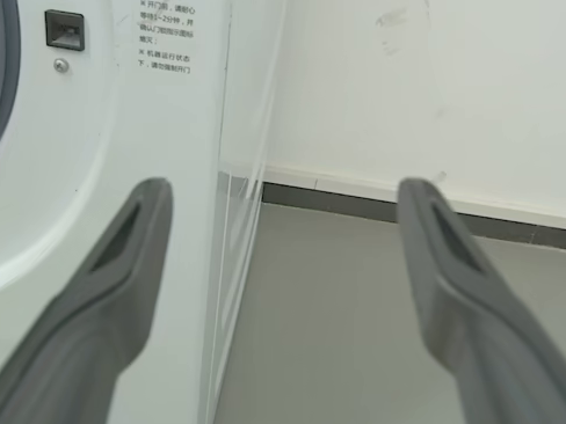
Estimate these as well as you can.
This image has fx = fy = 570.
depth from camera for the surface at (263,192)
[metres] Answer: 1.062 m
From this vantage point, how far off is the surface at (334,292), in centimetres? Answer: 88.5 cm
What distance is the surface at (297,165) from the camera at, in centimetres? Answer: 103.4 cm
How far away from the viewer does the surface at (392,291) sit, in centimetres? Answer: 90.2 cm
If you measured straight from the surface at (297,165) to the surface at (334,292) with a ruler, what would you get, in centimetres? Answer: 26.0 cm
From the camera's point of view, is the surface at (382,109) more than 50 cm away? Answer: Yes
